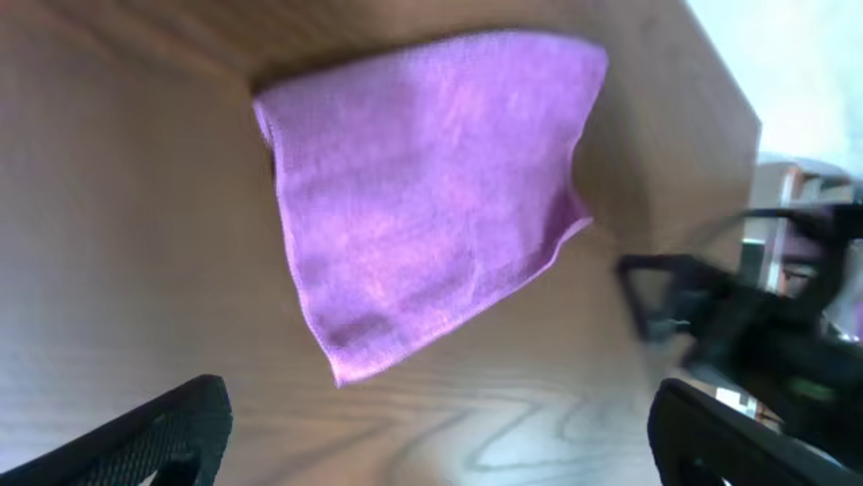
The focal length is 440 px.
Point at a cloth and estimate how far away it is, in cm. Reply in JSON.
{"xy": [424, 135], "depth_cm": 29.7}
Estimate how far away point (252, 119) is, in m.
0.23
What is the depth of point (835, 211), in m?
0.24
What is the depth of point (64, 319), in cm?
18.9
